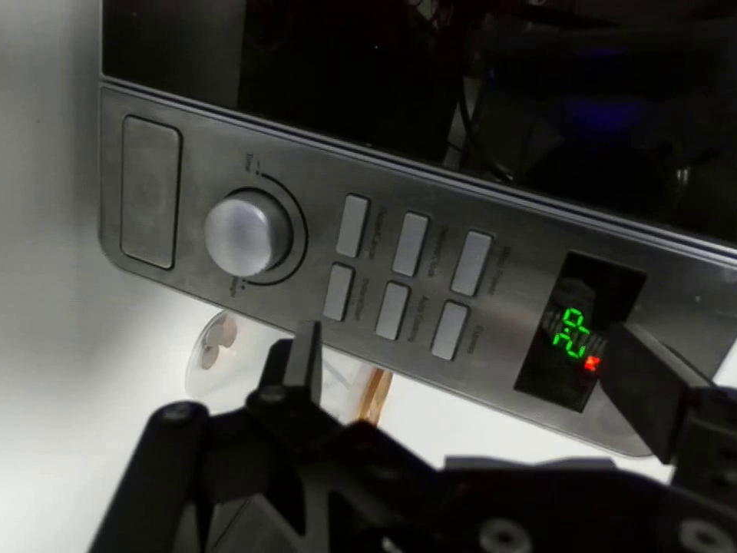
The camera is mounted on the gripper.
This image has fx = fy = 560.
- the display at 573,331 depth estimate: 7.6in.
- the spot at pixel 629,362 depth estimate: 6.0in.
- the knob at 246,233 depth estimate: 8.3in.
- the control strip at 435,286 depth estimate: 8.0in.
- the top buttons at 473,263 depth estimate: 7.7in.
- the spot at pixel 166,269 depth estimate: 9.7in.
